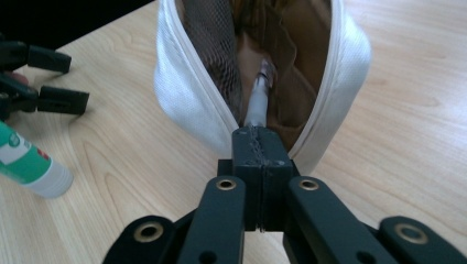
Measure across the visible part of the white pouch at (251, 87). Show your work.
Physical size: about 8.7 cm
Endpoints: (154, 87), (359, 87)
Size in pixels = 359 - 154 = 205 px
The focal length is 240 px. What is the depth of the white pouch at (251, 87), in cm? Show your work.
Depth = focal length * physical size / size in pixels = 240 * 8.7 / 205 = 10.2 cm
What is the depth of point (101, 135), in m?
0.222
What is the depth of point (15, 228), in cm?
17.5
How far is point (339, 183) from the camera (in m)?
0.160
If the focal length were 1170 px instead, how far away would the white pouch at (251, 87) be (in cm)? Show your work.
Depth = focal length * physical size / size in pixels = 1170 * 8.7 / 205 = 49.7 cm
